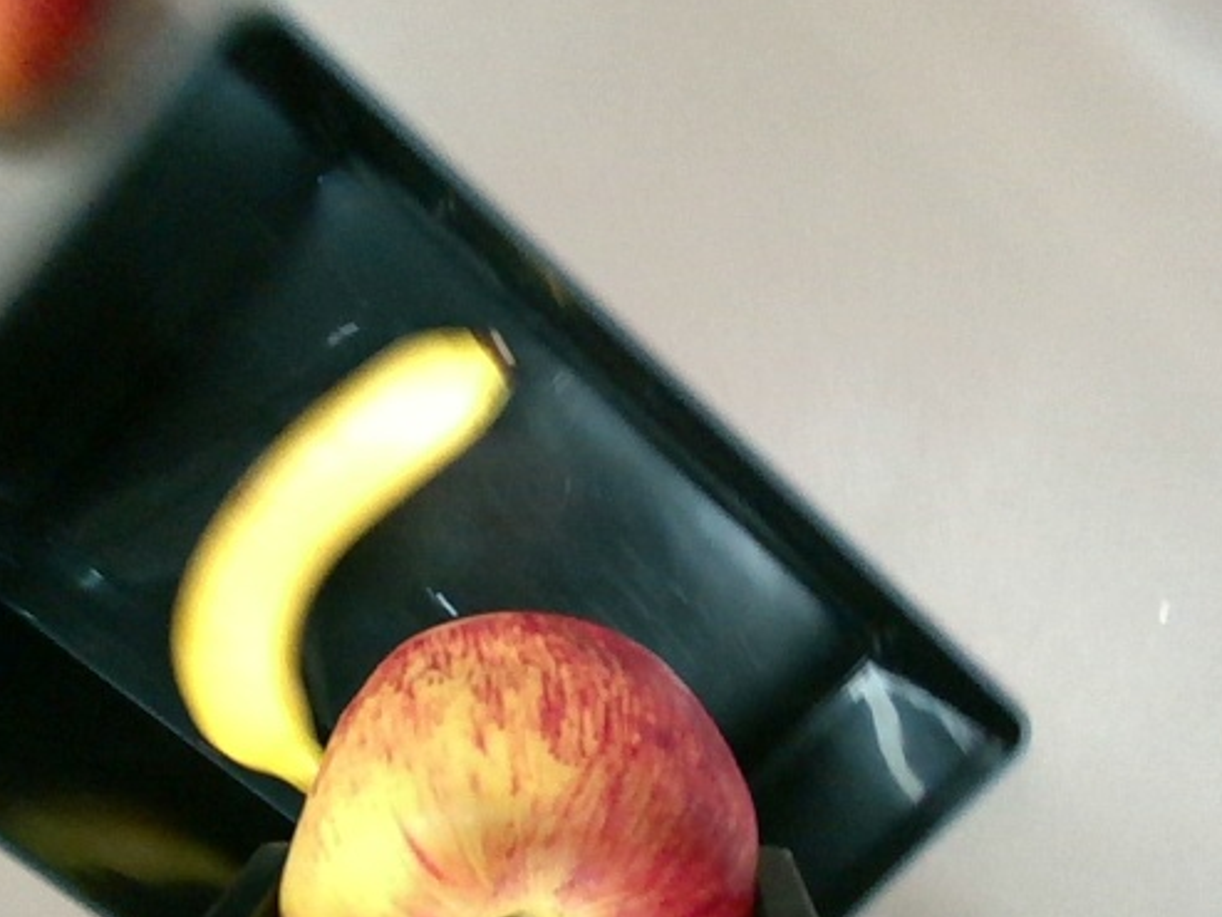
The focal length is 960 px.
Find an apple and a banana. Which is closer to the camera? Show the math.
Apple: pixel (521, 868), depth ≈ 12.5 cm
Banana: pixel (430, 395), depth ≈ 32.8 cm
Compare the depths: 12.5 < 32.8
Closer to the camera: apple
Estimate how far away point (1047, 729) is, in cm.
41.2
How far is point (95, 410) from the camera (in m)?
0.355
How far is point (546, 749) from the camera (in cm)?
12.5
